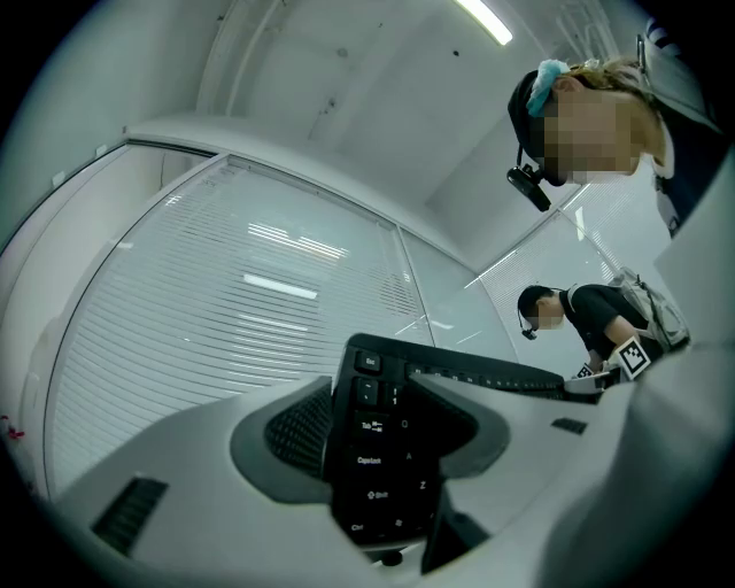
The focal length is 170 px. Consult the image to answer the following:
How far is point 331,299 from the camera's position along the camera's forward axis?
0.602 metres

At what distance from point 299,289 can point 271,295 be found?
93mm

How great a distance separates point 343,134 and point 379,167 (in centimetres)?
59.0

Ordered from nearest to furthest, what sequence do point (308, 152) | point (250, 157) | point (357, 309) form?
point (357, 309)
point (250, 157)
point (308, 152)

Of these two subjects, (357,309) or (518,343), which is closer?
(357,309)

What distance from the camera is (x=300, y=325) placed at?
486 mm

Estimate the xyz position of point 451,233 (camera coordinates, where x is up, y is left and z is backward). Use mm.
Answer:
(778, -1095, -2116)

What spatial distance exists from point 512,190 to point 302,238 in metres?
2.298

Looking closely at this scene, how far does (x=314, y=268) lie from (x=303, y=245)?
0.411ft

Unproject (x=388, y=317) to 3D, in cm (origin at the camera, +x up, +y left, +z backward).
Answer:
(-10.4, -7.8, -69.8)

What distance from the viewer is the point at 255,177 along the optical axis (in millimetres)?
761

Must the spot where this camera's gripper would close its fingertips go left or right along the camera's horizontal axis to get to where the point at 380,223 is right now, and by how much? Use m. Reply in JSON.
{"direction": "right", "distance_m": 0.074}

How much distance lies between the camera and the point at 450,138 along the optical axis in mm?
1688

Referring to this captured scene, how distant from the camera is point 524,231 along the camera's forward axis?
138.8 cm

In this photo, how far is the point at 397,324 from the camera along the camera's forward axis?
70.5 cm

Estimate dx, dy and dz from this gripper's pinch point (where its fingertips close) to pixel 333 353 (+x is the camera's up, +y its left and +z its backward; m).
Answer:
(-0.128, 0.114, -0.383)

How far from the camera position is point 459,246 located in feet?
6.523

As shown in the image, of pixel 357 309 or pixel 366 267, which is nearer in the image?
pixel 357 309

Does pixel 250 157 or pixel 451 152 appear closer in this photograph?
pixel 250 157

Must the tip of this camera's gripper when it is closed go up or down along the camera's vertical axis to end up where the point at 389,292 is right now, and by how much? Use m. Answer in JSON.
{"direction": "up", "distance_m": 0.052}

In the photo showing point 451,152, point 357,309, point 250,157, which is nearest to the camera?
point 357,309

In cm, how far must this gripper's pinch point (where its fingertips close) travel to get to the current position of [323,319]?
45.7

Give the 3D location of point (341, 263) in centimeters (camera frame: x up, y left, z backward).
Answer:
(12.4, 12.1, -73.8)

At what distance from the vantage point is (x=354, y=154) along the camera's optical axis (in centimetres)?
175.4

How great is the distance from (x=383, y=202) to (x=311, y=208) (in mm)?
714

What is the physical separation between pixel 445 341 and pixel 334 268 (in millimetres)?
622

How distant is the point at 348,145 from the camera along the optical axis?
1.659 meters
